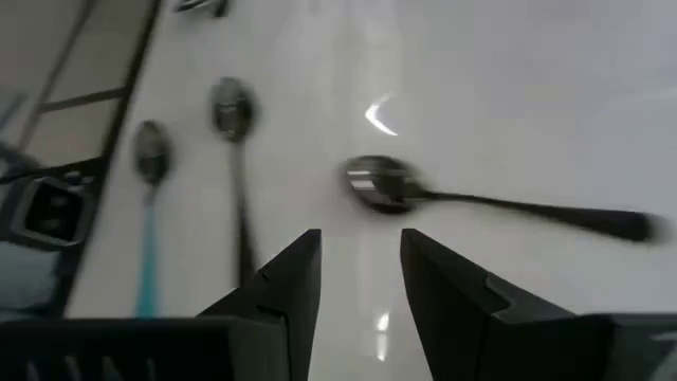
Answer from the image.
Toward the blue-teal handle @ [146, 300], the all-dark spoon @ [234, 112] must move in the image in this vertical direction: down.
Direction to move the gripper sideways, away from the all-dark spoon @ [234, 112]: right.
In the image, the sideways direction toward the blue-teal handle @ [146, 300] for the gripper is left.
